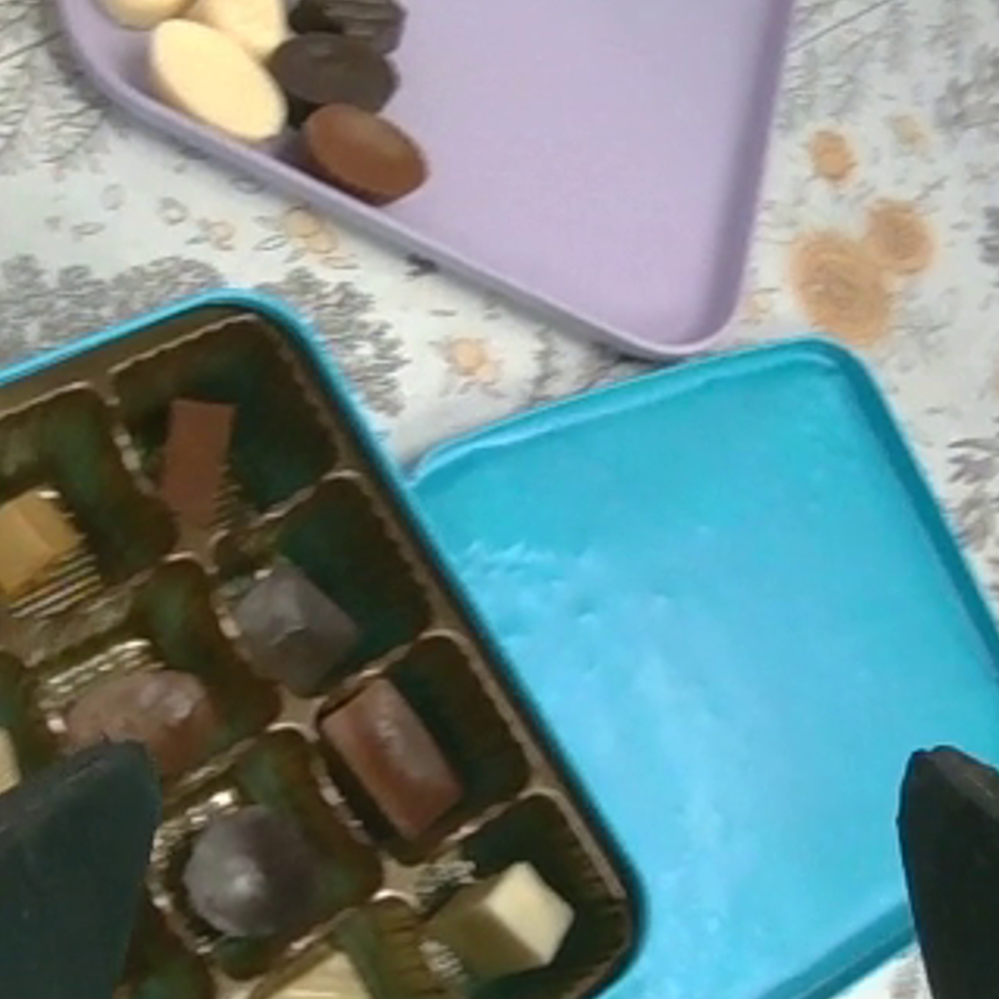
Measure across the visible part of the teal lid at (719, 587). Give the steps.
Real span ≈ 19.0 cm
Endpoints: (643, 378), (860, 972)
Apparent span = √((860 − 643)² + (972 − 378)²) = 632 px
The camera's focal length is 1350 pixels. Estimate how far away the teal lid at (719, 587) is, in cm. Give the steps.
Distance = focal length × real span ÷ apparent span = 1350 × 19.0 ÷ 632 = 40.6 cm
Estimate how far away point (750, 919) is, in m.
0.382
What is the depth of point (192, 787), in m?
0.292
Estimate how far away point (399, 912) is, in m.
0.300
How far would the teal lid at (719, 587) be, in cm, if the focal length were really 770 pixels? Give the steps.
Distance = focal length × real span ÷ apparent span = 770 × 19.0 ÷ 632 = 23.1 cm
